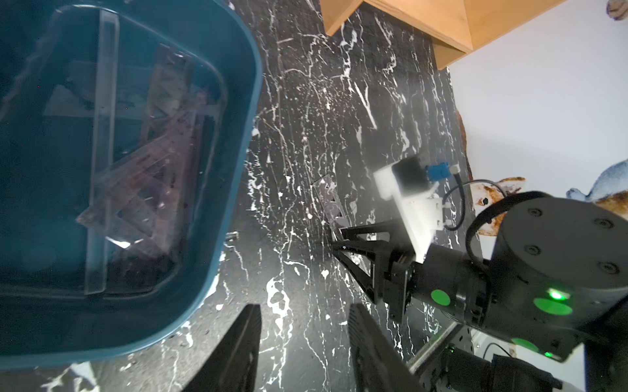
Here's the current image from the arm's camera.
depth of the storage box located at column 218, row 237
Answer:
6.3 inches.
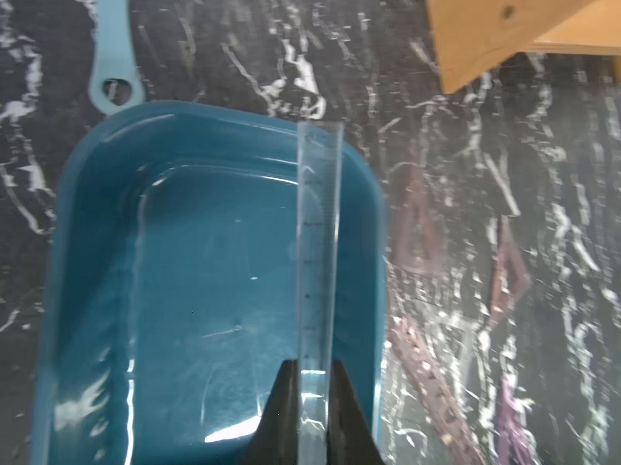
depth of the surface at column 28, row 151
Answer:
6.4 inches.
